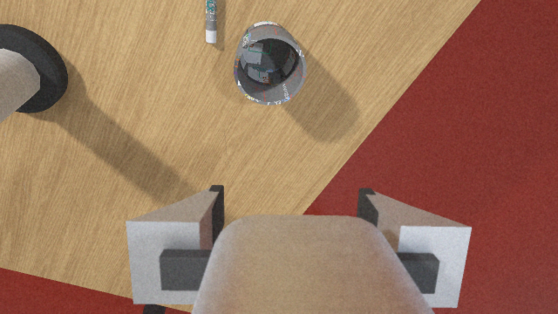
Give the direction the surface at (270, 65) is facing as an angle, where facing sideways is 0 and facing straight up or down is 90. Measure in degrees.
90°.
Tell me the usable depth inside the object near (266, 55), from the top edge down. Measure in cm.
6.7 cm.
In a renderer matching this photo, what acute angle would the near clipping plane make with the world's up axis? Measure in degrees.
55°.
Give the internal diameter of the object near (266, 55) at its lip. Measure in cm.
6.1 cm.
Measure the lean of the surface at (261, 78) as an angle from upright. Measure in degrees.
6°.
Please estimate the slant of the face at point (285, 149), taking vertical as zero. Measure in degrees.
90°.
